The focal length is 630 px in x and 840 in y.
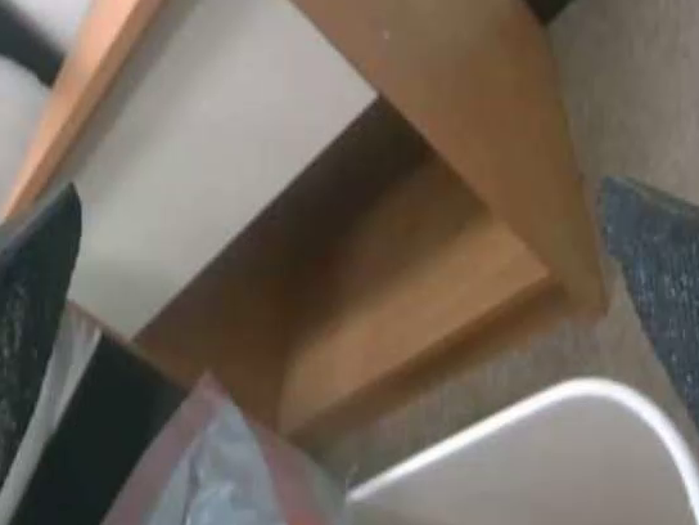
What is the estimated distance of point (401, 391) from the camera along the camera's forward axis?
721 millimetres

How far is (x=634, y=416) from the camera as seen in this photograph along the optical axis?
0.267 m

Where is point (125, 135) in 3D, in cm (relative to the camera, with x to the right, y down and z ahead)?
(-18.1, -7.6, 48.2)

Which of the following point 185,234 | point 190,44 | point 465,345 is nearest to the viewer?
point 190,44

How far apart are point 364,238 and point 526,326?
0.237 meters

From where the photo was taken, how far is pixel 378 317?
28.91 inches

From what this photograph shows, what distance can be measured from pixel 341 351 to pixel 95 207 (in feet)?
1.085

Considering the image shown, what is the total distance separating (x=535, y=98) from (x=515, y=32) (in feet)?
0.225

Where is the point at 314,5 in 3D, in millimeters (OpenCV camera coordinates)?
(-24, -130, 410)

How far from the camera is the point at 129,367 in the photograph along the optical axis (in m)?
0.725

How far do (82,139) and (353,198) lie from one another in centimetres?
43.3

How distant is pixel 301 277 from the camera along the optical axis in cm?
88.1

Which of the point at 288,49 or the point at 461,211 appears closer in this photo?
the point at 288,49

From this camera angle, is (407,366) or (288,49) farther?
(407,366)

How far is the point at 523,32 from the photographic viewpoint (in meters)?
0.707

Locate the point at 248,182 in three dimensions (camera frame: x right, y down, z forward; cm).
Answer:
(-8.5, -5.1, 51.6)

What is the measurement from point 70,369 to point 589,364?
20.82 inches

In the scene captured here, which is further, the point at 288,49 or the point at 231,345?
the point at 231,345

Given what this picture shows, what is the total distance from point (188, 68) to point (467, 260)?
34.1cm

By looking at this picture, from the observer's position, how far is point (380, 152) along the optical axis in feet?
2.772

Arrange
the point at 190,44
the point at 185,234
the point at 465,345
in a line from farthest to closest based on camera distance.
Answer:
the point at 465,345 → the point at 185,234 → the point at 190,44

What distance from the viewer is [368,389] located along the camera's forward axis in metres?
0.716

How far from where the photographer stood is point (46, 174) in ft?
1.618
